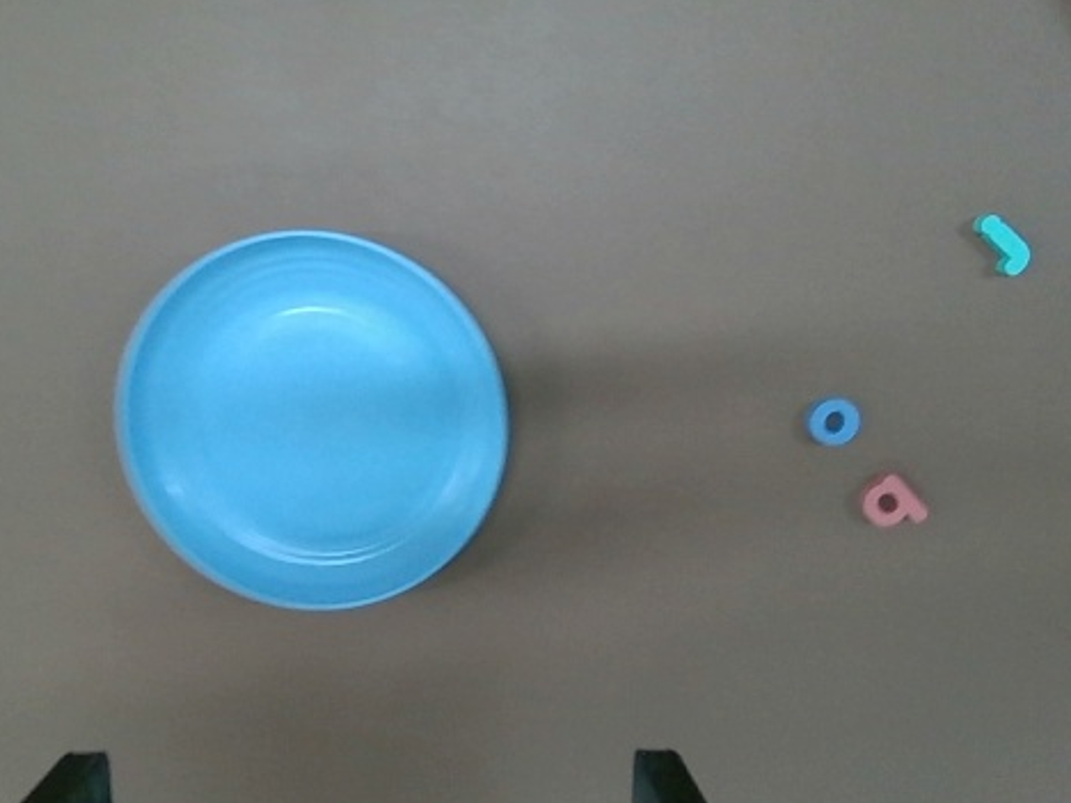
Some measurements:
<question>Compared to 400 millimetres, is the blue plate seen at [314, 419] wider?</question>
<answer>no</answer>
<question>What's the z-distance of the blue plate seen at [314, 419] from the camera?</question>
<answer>18.3 inches</answer>
